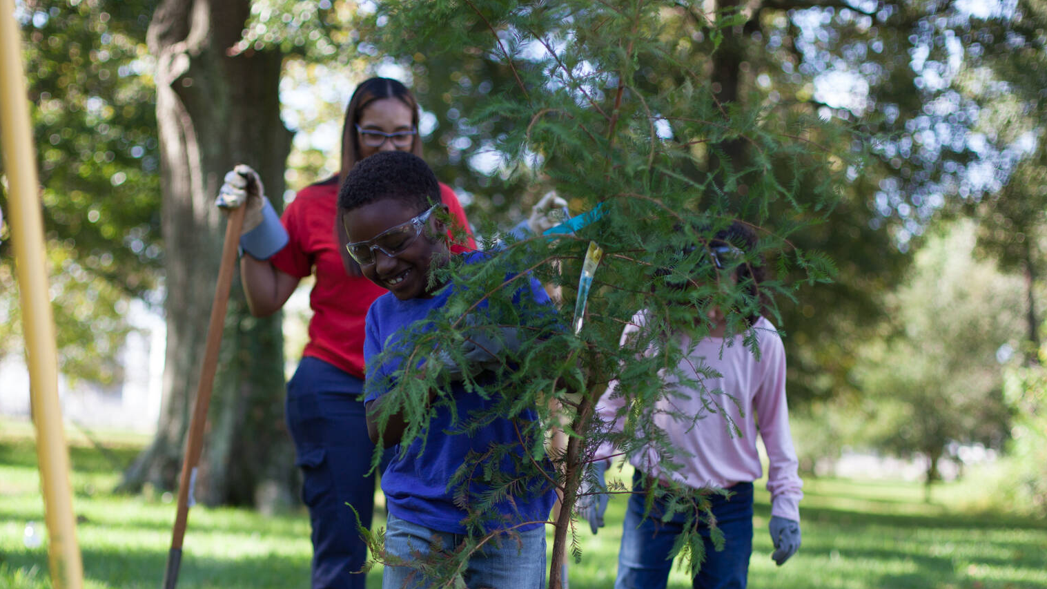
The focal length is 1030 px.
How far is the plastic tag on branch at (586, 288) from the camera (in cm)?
235.4
